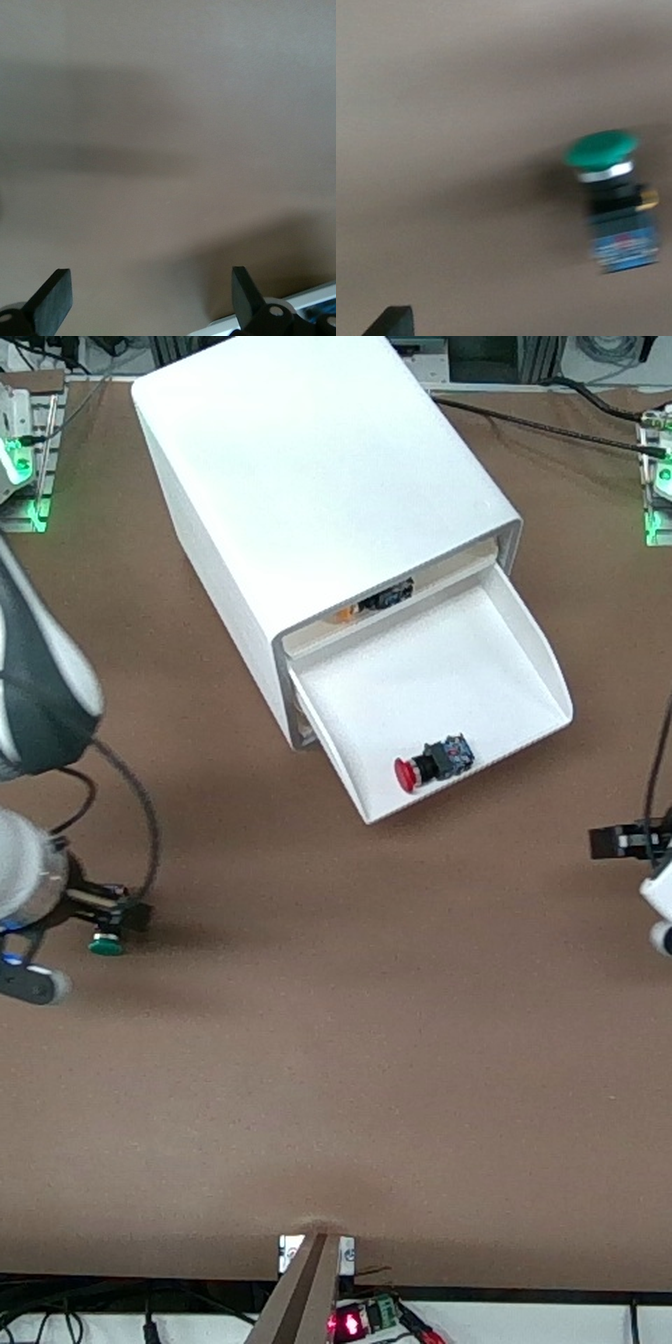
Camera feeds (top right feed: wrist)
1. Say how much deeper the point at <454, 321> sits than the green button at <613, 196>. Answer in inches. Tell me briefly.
Around 3.1 inches deeper.
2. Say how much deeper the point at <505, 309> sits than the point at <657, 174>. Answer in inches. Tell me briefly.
Around 2.1 inches deeper.
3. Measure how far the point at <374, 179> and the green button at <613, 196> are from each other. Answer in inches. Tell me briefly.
Straight line: 6.1 inches.
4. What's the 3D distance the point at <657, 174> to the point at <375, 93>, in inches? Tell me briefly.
The distance is about 7.0 inches.
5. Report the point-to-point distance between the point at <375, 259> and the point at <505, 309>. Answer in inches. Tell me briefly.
3.7 inches or so.
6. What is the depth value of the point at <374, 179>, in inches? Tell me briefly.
The point at <374, 179> sits about 13.3 inches away.
